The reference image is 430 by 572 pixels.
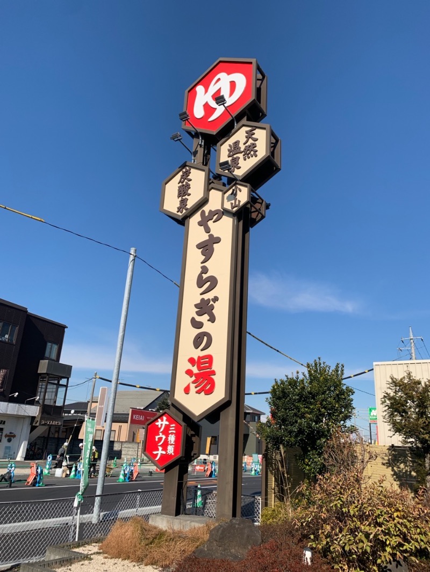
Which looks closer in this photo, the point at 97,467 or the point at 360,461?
the point at 360,461

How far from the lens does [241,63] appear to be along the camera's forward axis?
47.2 feet

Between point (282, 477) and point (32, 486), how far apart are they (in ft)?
47.1

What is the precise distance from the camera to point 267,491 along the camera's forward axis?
50.6ft

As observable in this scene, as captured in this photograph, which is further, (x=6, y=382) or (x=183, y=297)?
(x=6, y=382)

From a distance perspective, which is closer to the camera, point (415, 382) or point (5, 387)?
point (415, 382)

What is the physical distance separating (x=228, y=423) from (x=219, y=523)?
2.18 m

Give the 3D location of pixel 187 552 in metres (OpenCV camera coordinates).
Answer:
(-0.56, 5.48, 8.40)

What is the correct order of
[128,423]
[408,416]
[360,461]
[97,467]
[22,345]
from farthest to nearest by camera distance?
[128,423] > [22,345] > [97,467] > [408,416] > [360,461]

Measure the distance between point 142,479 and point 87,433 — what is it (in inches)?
719

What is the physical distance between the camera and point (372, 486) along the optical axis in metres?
7.38

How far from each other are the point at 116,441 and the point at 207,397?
3803cm

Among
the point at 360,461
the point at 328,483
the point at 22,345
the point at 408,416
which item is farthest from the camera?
the point at 22,345

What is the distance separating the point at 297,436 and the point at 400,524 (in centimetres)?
759

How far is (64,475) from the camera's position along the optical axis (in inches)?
1104

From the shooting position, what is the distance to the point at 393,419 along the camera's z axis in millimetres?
14430

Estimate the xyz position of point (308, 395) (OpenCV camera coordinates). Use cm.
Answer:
(329, 385, 1438)

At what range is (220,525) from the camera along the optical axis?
8.00 meters

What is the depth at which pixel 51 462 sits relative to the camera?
34.0 m

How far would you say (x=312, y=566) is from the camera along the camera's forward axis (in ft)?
21.1

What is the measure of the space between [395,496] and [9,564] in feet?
25.1

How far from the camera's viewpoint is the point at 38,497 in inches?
713

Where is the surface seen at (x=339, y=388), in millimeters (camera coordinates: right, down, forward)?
(4413, 3631, 14539)
